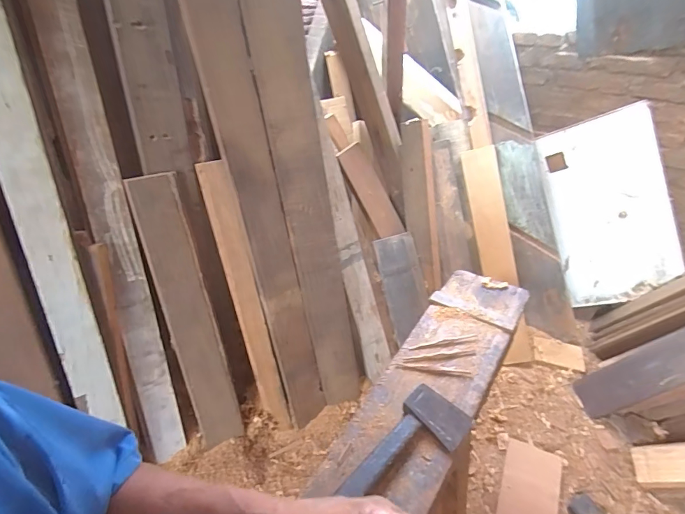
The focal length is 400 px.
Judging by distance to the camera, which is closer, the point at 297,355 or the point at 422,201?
the point at 297,355

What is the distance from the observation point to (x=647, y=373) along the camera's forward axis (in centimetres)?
109.1

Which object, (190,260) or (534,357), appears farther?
(534,357)

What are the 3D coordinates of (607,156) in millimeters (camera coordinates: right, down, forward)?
(907, -342, 1324)

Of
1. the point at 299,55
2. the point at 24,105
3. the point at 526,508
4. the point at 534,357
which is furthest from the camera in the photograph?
the point at 534,357

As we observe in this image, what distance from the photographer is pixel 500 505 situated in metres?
1.10

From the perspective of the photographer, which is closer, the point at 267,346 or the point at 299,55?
the point at 299,55

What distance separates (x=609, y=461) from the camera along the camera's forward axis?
1143 mm

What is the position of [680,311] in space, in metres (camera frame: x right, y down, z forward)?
(1.047, 0.168, 1.188)

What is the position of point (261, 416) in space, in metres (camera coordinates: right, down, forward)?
(-0.229, 0.457, 1.145)

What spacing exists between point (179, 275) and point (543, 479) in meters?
1.14

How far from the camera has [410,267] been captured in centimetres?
131.1

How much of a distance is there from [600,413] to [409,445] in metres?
0.90

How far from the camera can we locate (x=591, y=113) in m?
1.34

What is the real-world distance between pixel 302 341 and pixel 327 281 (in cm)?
19.4

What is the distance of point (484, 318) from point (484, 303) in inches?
2.53

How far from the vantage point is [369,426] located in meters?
0.71

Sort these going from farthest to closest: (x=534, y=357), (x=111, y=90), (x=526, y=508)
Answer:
(x=534, y=357)
(x=526, y=508)
(x=111, y=90)

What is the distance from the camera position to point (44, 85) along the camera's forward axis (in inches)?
27.81

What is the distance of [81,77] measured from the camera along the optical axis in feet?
2.41

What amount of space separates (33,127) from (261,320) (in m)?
0.62

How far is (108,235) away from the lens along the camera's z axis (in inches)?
32.59

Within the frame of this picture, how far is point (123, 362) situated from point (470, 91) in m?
1.27
